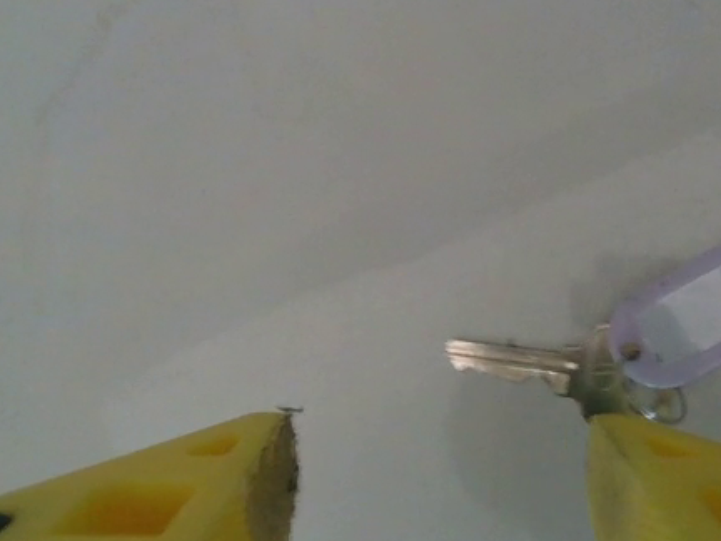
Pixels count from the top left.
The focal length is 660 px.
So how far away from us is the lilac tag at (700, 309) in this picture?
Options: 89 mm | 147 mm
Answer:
147 mm
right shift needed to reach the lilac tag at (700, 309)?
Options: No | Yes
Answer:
Yes
